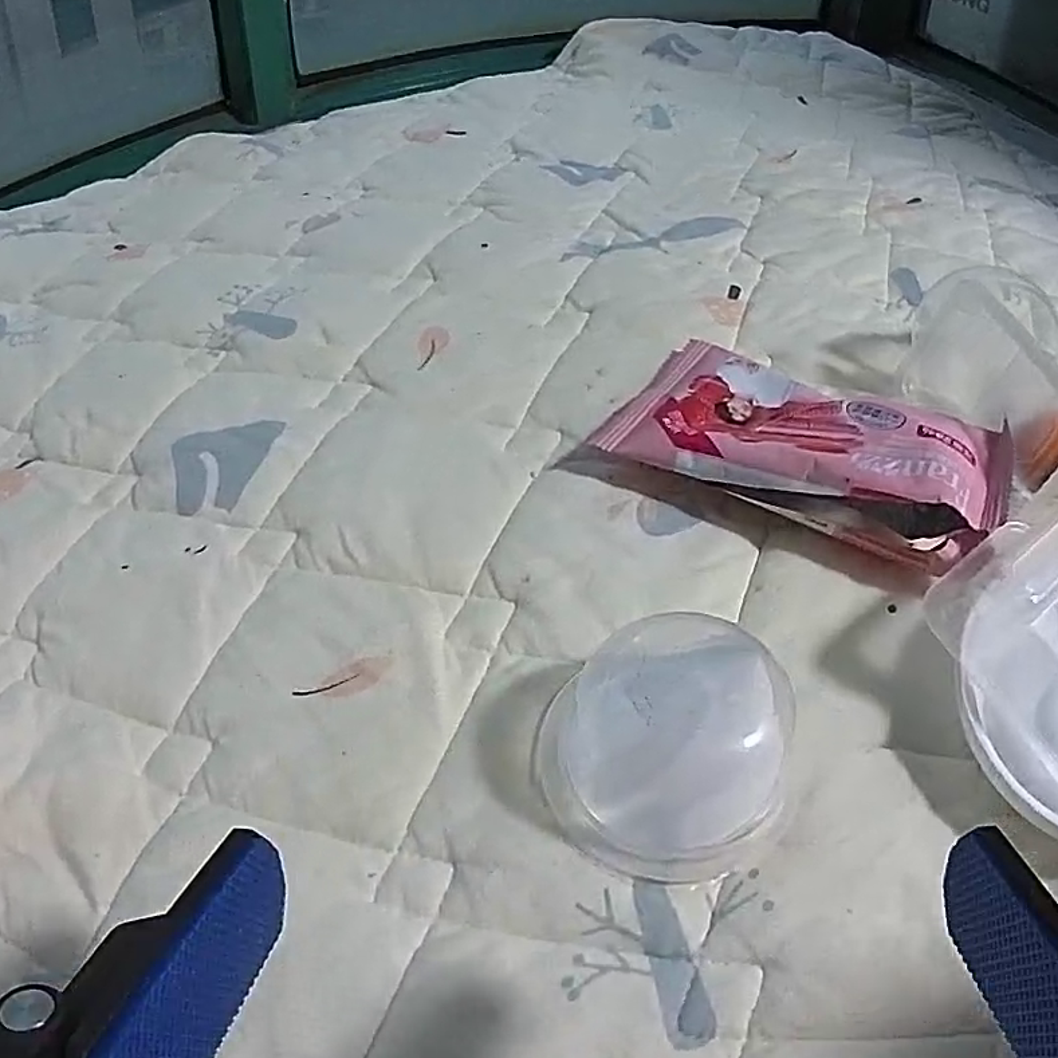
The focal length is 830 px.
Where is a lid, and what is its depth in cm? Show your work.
Position in the image: (664, 743)
Opposite edges: (581, 847), (765, 649)
Size in the image = sqrt((765 - 581)^2 + (847 - 649)^2) = 270 px
Physical size: about 6.8 cm
Depth = focal length * physical size / size in the image = 830 * 6.8 / 270 = 20.9 cm
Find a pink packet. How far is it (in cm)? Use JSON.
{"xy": [903, 483], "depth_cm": 23.3}
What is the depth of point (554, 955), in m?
0.179
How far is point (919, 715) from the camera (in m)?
0.222
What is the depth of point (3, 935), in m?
0.163
